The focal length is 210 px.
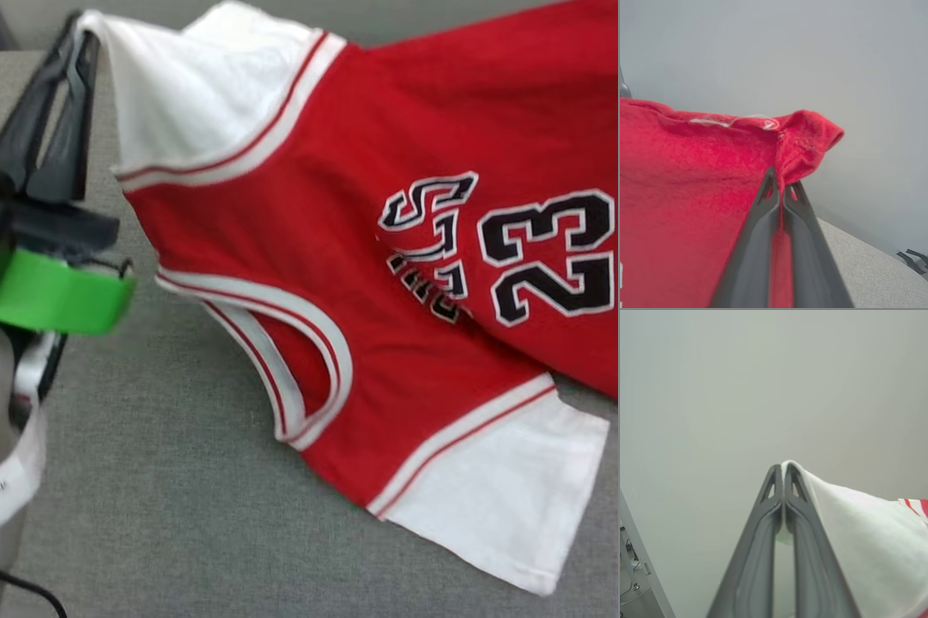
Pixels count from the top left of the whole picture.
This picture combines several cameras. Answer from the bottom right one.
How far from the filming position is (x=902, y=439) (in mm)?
586

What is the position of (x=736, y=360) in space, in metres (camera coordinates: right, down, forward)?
(-0.085, -0.234, 0.461)

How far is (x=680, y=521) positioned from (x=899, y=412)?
66.1 cm

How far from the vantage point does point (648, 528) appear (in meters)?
0.538

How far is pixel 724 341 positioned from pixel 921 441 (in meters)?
0.595

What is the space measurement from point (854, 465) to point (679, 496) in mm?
476

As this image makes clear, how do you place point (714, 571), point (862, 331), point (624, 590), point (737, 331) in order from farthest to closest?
point (624, 590) → point (714, 571) → point (862, 331) → point (737, 331)

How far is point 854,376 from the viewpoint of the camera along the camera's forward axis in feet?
1.742

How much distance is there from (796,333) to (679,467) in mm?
429

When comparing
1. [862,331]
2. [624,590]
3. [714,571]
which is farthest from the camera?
[624,590]

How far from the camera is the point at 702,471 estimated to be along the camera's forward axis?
0.529 meters

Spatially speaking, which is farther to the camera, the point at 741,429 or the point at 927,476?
the point at 927,476

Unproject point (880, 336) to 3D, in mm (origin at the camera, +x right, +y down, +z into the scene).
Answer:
(269, -324, 508)

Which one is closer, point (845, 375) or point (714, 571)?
point (845, 375)

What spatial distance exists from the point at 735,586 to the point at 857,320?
61.8 cm

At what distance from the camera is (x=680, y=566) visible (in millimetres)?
568

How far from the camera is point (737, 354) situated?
0.458m

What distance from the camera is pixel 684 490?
53.2 cm

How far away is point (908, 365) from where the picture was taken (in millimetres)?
546

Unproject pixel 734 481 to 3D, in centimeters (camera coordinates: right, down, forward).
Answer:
(-10.2, 4.6, 54.5)

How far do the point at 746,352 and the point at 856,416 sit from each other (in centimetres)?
32.5

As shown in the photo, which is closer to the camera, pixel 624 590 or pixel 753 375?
pixel 753 375

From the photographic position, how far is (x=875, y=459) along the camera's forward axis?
1.922ft
